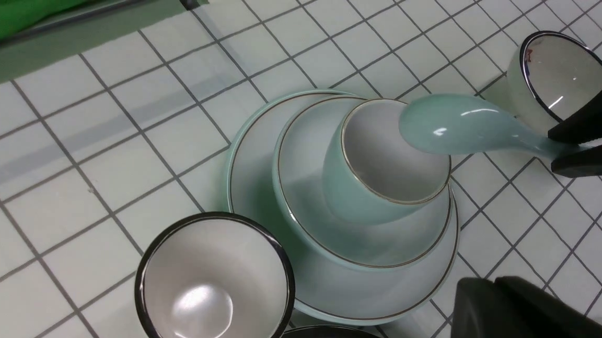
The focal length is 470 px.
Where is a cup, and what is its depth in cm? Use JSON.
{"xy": [383, 178], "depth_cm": 33.5}
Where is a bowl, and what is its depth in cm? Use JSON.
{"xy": [216, 287], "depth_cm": 28.5}
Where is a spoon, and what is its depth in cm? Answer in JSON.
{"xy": [450, 123], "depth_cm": 26.8}
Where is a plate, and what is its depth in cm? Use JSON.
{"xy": [387, 245], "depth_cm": 32.4}
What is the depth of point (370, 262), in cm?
30.0
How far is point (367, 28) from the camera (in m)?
0.437
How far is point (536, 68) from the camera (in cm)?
46.0
